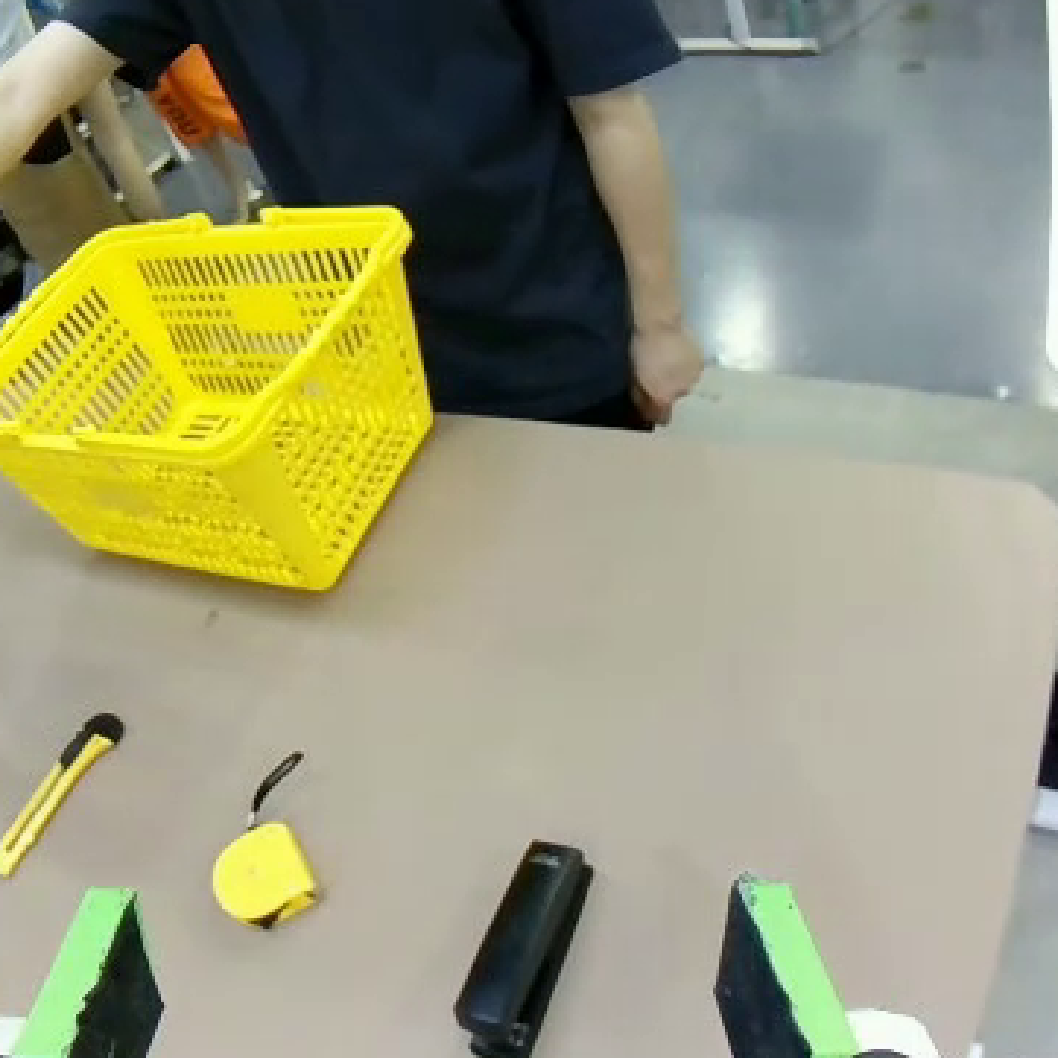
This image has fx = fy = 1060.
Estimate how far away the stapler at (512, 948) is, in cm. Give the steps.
Actual size ~ 4.3 cm
Edge pixels: (484, 938), (561, 965)
Size in pixels = sqrt((561 - 484)**2 + (965 - 938)**2) = 82 px
Depth = focal length * actual size / size in pixels = 1060 * 4.3 / 82 = 55.6 cm
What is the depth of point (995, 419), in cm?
187.1
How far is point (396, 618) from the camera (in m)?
0.745
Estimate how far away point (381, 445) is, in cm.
78.3
